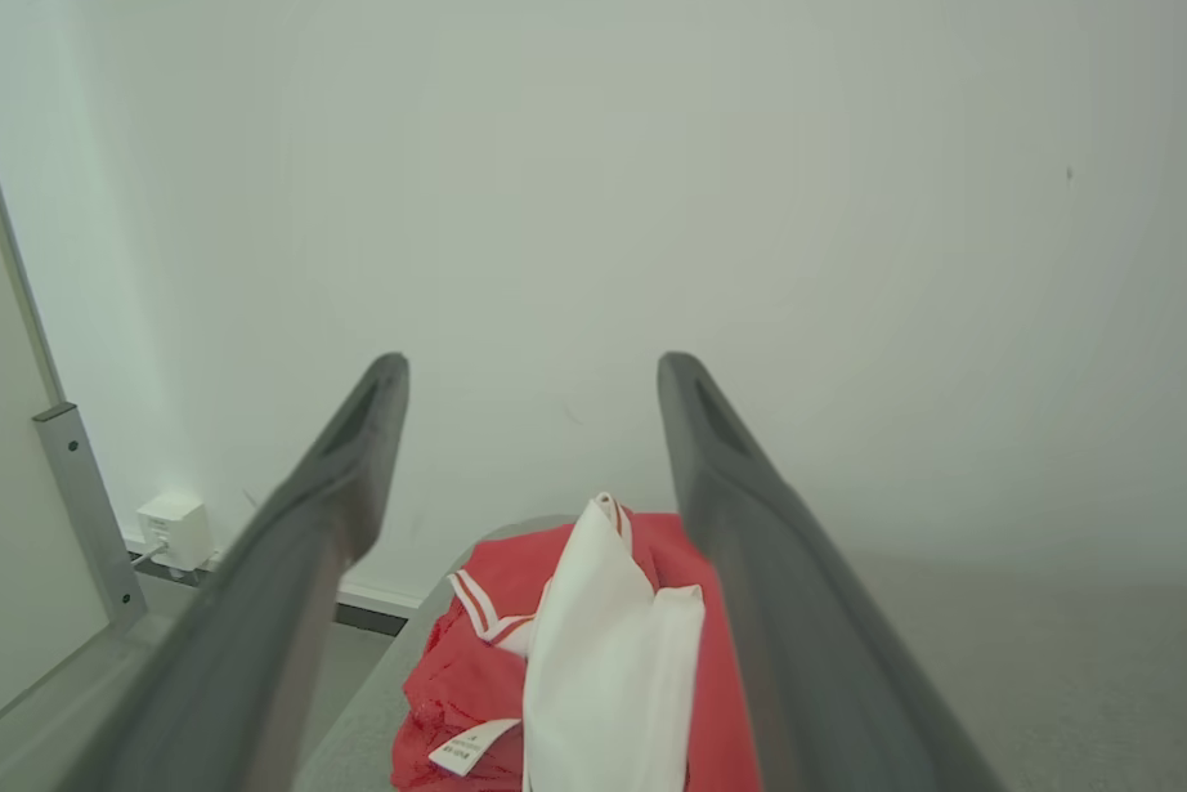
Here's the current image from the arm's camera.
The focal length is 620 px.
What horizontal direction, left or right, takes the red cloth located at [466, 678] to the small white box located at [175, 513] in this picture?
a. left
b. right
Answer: a.
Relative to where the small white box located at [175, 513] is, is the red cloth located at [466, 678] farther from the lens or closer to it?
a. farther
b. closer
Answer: b.
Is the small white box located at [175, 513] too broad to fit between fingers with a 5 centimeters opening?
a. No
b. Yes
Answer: b.
